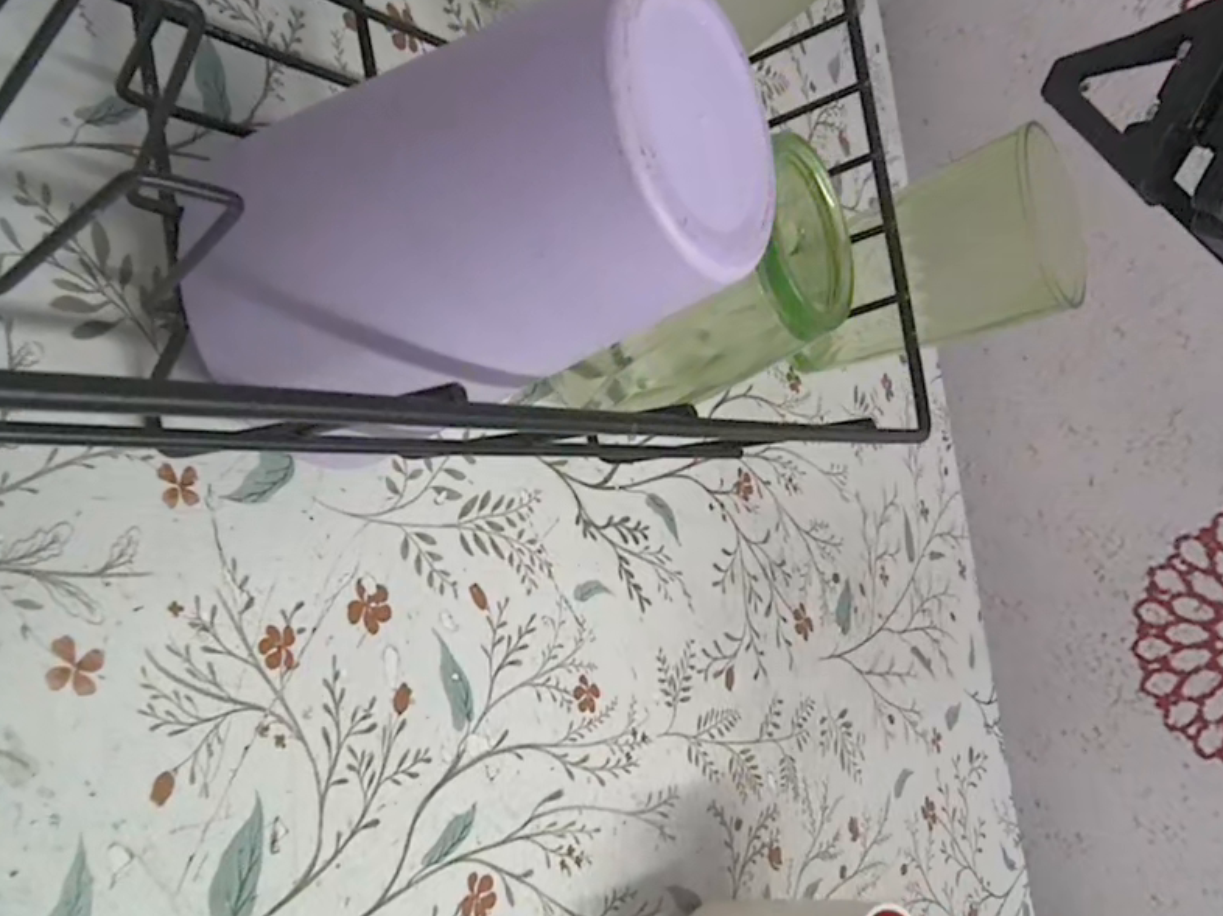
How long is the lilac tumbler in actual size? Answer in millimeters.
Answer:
145mm
